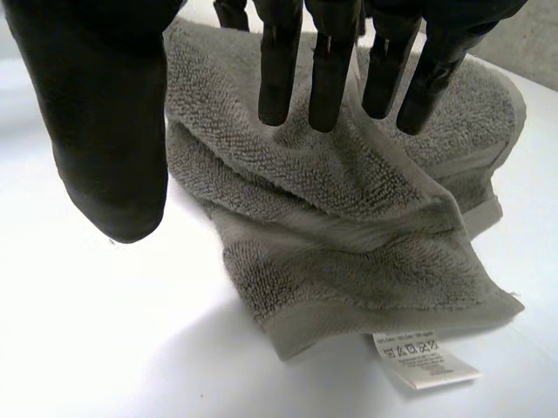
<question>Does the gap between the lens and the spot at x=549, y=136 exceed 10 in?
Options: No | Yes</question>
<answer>Yes</answer>
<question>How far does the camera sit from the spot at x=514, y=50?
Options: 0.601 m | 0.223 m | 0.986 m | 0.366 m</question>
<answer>0.601 m</answer>
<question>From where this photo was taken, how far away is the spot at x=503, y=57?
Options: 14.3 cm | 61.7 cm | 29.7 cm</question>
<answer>61.7 cm</answer>
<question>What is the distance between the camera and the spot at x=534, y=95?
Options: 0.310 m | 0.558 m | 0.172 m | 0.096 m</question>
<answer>0.558 m</answer>
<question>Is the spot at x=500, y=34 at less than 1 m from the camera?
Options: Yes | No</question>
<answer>Yes</answer>
